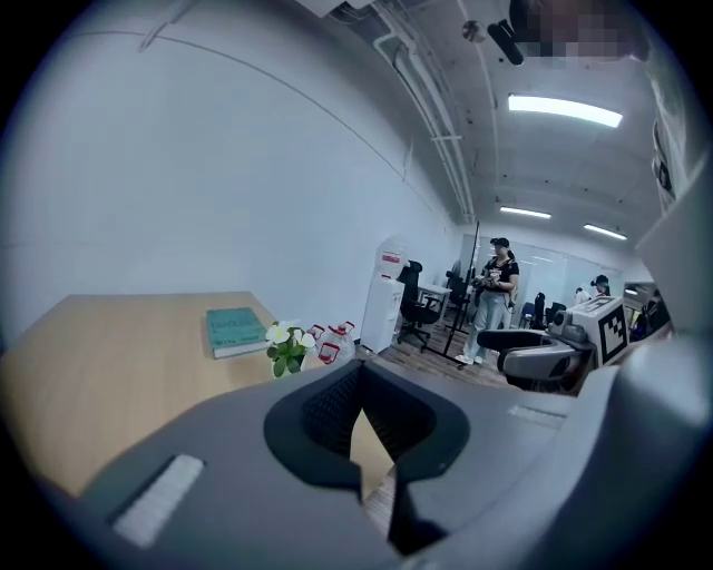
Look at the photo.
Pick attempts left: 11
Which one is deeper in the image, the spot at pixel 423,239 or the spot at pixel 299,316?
spot at pixel 423,239
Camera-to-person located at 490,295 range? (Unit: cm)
174
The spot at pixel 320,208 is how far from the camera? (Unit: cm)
112
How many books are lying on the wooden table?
There is one book on the table.
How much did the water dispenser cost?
Can't tell from the photo.
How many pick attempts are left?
There are 11 pick attempts left.
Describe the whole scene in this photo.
A wide, round-edged view shows a gripper in front of a light wooden table against a plain pale wall, with a book and a small potted plant with white flowers on it. Further back is an office-like room with a water dispenser, black chairs, long ceiling lights and some people.
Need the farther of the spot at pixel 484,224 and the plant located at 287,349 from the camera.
spot at pixel 484,224
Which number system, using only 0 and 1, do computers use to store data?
Binary.
